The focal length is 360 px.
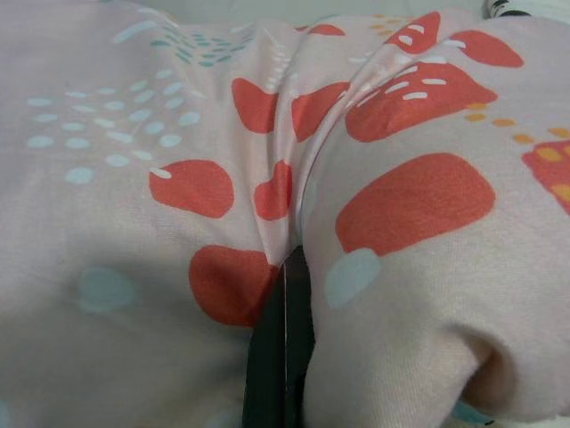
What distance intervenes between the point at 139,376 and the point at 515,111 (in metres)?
0.098

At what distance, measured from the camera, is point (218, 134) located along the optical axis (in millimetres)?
111

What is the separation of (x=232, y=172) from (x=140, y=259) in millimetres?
35

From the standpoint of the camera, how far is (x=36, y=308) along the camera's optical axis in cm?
7.6

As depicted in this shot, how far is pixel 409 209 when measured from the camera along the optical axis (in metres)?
0.060

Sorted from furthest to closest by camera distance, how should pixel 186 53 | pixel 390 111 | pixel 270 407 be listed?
pixel 186 53, pixel 390 111, pixel 270 407

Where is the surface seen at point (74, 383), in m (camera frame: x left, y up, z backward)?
(0.044, -0.036, -0.074)

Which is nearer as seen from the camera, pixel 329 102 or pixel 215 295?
pixel 215 295

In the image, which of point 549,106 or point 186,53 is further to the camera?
point 186,53

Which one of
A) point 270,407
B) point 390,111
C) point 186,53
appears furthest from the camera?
point 186,53

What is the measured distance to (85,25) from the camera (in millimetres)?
159

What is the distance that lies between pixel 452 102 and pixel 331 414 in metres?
0.072

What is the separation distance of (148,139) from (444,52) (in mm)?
94

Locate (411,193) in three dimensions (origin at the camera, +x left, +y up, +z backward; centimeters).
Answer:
(-2.1, 0.3, -6.2)

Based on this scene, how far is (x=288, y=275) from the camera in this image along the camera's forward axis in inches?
3.20

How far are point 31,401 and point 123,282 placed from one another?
2.8 cm

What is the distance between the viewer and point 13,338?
7.4 centimetres

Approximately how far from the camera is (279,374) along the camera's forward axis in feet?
0.220

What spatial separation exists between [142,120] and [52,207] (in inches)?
1.60

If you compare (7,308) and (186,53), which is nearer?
(7,308)

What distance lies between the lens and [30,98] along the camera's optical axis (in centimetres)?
12.1

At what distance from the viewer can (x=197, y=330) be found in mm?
82

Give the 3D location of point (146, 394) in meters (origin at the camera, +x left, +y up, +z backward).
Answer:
(0.029, -0.039, -0.076)
